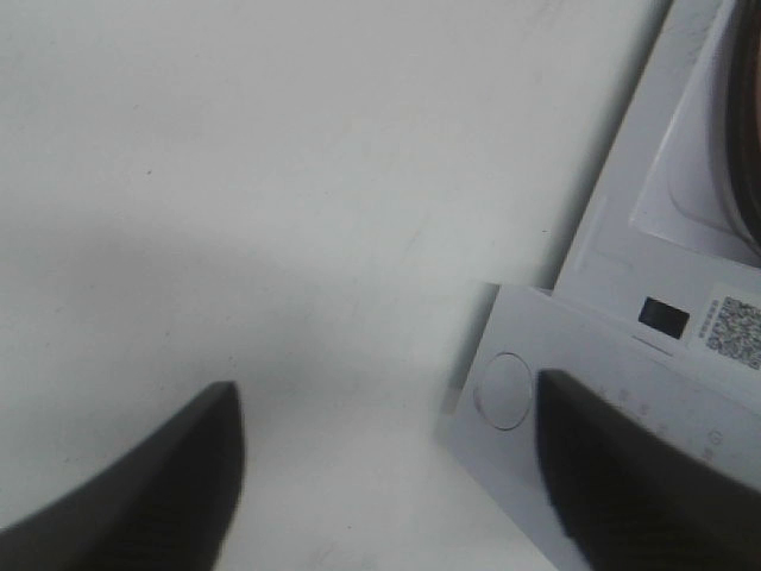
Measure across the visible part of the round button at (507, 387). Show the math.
Actual span ≈ 3.4 cm
Edges: (487, 421), (523, 362)
Apparent span = sqrt((523 - 487)^2 + (421 - 362)^2) = 69 px
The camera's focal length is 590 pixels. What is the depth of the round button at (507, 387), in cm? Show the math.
Distance from the camera = focal length * actual span / apparent span = 590 * 3.4 / 69 = 29.1 cm
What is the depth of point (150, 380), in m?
0.25
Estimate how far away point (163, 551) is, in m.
0.07
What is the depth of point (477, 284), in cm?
31.1
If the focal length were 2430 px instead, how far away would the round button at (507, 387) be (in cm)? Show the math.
Distance from the camera = focal length * actual span / apparent span = 2430 * 3.4 / 69 = 119.7 cm
